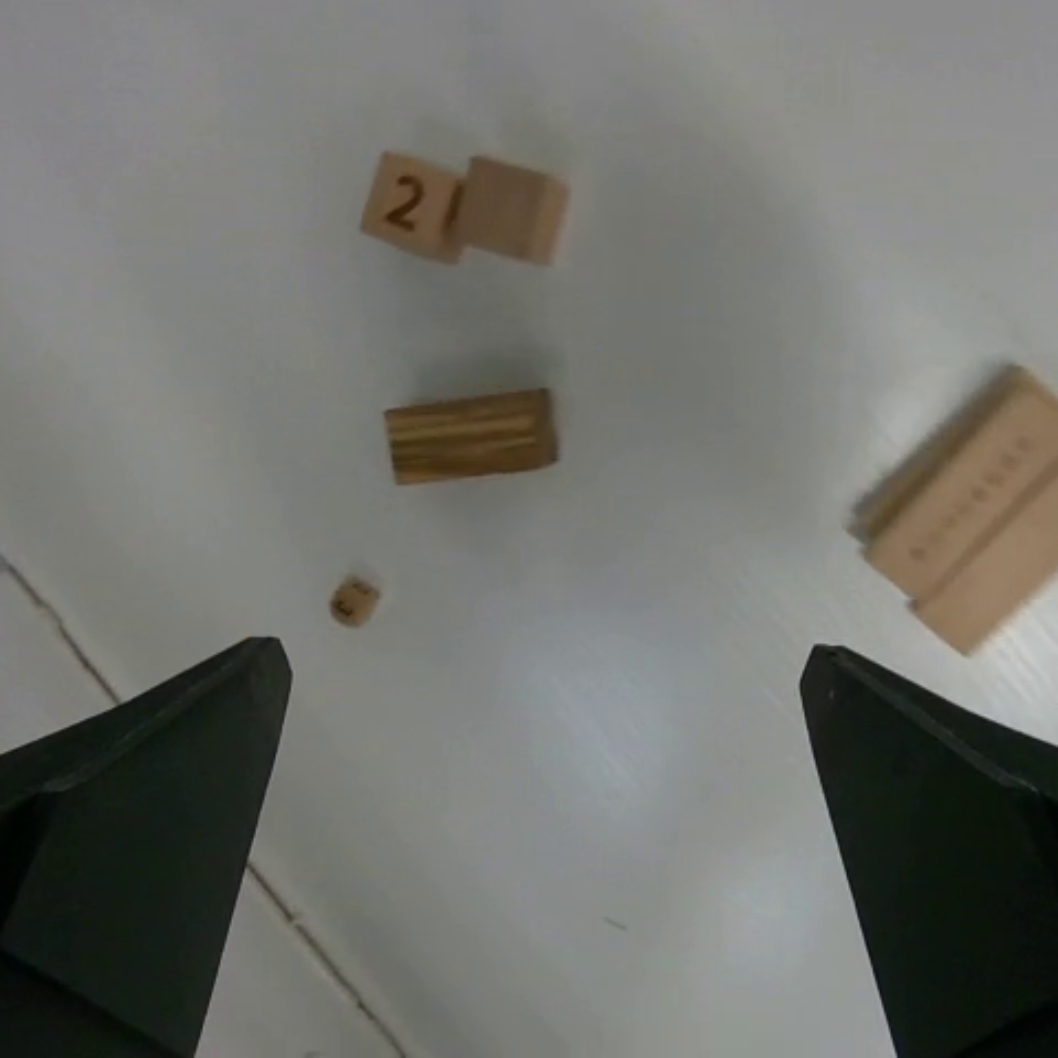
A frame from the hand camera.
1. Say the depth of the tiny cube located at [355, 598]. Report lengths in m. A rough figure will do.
0.37 m
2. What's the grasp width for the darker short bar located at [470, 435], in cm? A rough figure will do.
3 cm
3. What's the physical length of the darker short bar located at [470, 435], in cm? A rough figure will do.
6 cm
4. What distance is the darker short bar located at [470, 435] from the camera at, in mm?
325 mm
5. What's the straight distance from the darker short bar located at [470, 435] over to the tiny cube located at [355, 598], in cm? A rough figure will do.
10 cm
